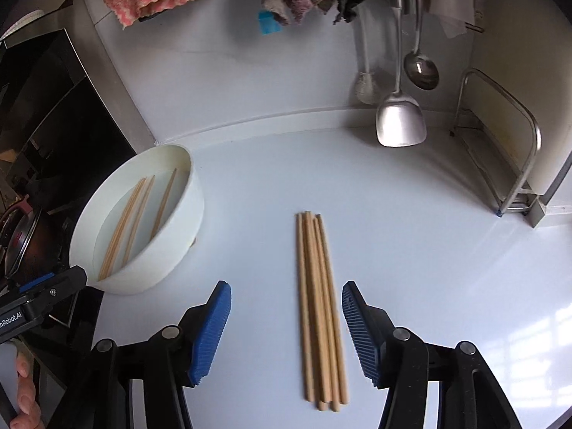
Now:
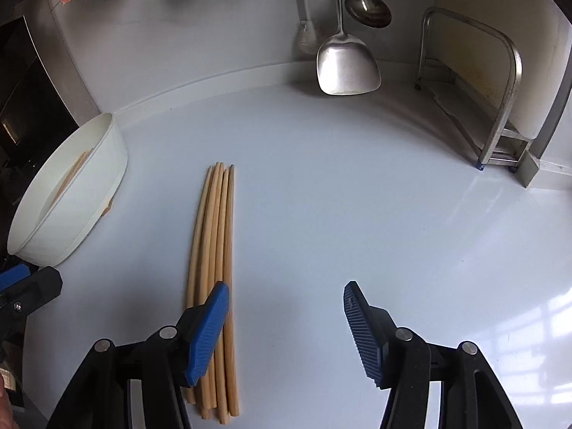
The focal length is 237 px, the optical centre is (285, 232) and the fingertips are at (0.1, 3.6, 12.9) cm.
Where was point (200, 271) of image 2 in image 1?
[314, 308]
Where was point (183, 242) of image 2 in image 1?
[289, 282]
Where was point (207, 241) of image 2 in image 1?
[315, 284]
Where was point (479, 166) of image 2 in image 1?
[499, 214]
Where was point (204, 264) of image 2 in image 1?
[316, 302]
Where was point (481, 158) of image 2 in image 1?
[501, 208]
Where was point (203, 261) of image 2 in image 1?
[315, 299]
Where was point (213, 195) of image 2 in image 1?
[310, 242]
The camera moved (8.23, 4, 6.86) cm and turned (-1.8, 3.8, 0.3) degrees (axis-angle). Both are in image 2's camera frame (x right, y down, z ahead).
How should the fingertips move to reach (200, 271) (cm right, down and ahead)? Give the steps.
Same point in image 1: (314, 308)
Lens distortion: small
With the camera's turn undone = (314, 308) rotated by (1.8, -3.8, -0.3) degrees = (298, 299)
Parallax in x = 298 − 200 = 98 px
Pixels from centre = 298 − 285 = 13 px
Depth = (focal length × move right − pixels from centre × move ahead) ÷ parallax = (237 × 8.23 − 13 × 6.86) ÷ 98 = (1950.51 − 89.18) ÷ 98 = 1861.33 ÷ 98 = 19.0 cm
Right of the camera ≈ -7.2 cm
Down from the camera ≈ 3.3 cm
From the fingertips = (right, down, depth) − fingertips = (-7.2, 3.3, 19.0) − (0.1, 3.6, 12.9) = (-7.3, -0.3, 6.1) cm
Is that point where the fingertips would close? no
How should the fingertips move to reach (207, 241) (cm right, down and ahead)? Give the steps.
Same point in image 1: (315, 284)
Lens distortion: small
With the camera's turn undone = (315, 284) rotated by (1.8, -3.8, -0.3) degrees = (299, 276)
Parallax in x = 299 − 207 = 92 px
Pixels from centre = 299 − 285 = 14 px
Depth = (focal length × move right − pixels from centre × move ahead) ÷ parallax = (237 × 8.23 − 14 × 6.86) ÷ 92 = (1950.51 − 96.04) ÷ 92 = 1854.47 ÷ 92 = 20.2 cm
Right of the camera ≈ -6.9 cm
Down from the camera ≈ 0.8 cm
From the fingertips = (right, down, depth) − fingertips = (-6.9, 0.8, 20.2) − (0.1, 3.6, 12.9) = (-7.0, -2.8, 7.3) cm
Is that point where the fingertips would close? no
